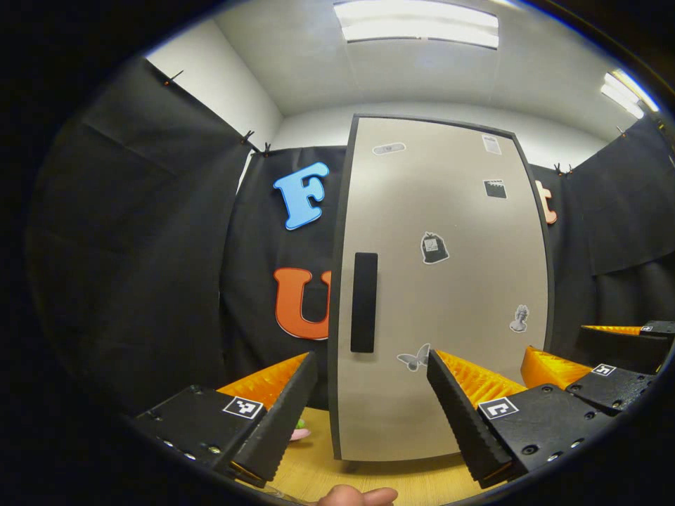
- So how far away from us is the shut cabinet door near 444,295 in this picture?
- The shut cabinet door near 444,295 is at a depth of 290 mm.
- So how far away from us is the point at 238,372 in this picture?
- The point at 238,372 is at a depth of 754 mm.
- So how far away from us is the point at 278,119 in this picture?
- The point at 278,119 is at a depth of 1724 mm.
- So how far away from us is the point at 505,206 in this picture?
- The point at 505,206 is at a depth of 307 mm.
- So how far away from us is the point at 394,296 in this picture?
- The point at 394,296 is at a depth of 303 mm.
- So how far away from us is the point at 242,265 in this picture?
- The point at 242,265 is at a depth of 863 mm.
